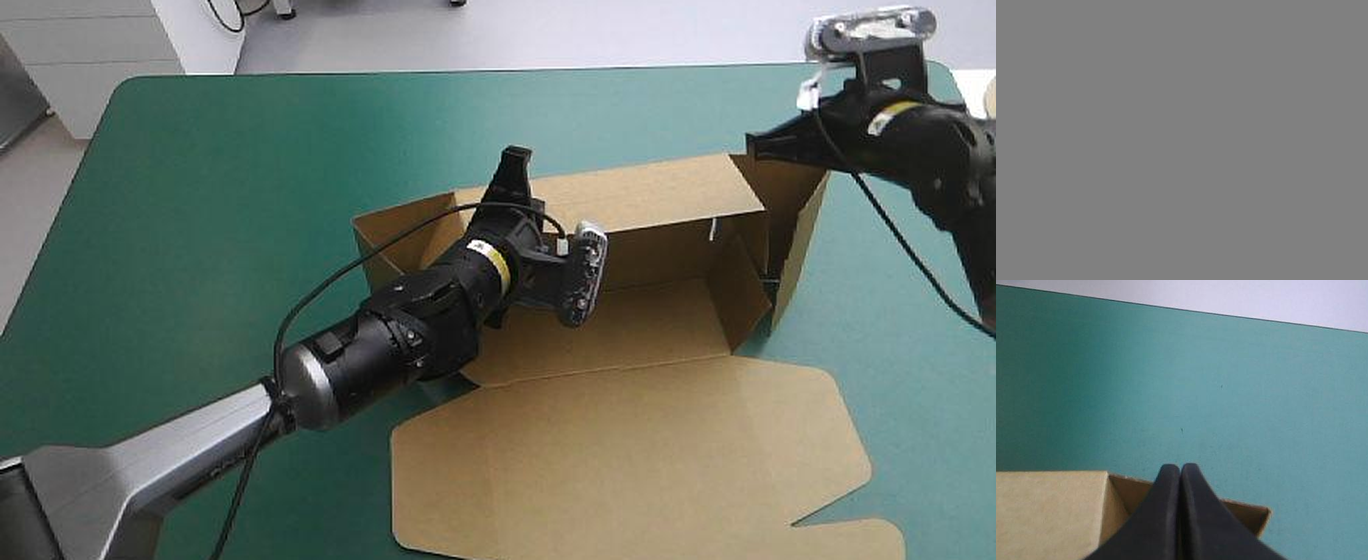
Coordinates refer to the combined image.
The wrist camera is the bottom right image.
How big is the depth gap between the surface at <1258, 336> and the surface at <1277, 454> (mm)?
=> 88 mm.
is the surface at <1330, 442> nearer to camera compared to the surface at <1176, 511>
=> Nope.
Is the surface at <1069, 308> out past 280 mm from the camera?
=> Yep.
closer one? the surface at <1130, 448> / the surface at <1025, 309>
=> The surface at <1130, 448>.
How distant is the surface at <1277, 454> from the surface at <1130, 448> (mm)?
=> 183 mm.
